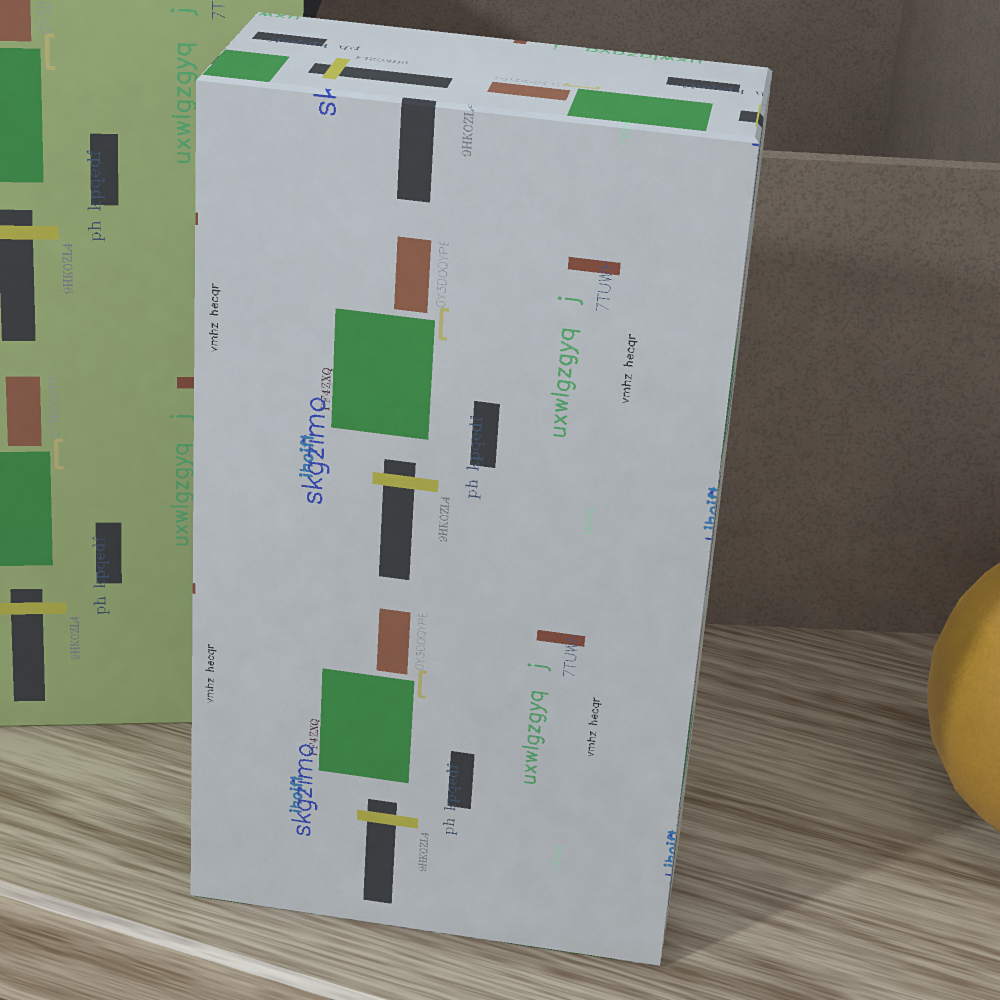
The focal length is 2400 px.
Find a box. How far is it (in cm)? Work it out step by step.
Pixel: (458, 471)
Edge pixels: (381, 923), (489, 37)
Apparent span = √((489 − 381)² + (923 − 37)²) = 893 px
Real span ≈ 17.3 cm
Distance = focal length × real span ÷ apparent span = 2400 × 17.3 ÷ 893 = 46.5 cm
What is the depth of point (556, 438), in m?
0.42
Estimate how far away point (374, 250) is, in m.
0.41
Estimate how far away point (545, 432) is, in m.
0.42
